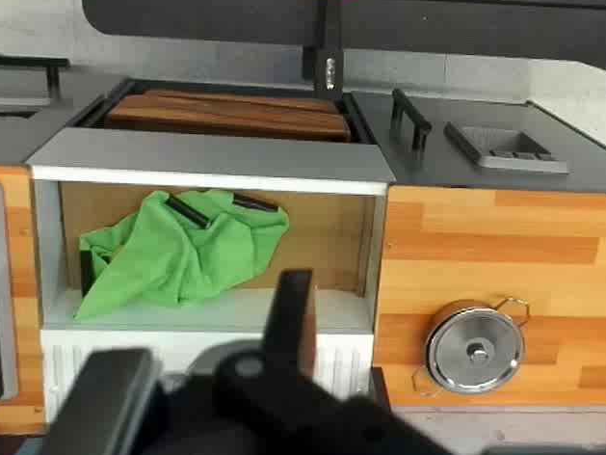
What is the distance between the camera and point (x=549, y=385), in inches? 29.2
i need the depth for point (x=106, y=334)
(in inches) 28.6
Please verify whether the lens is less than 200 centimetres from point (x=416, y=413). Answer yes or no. Yes.
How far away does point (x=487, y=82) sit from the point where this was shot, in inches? 46.5
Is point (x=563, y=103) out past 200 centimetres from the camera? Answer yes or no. No.
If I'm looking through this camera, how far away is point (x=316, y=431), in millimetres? 92
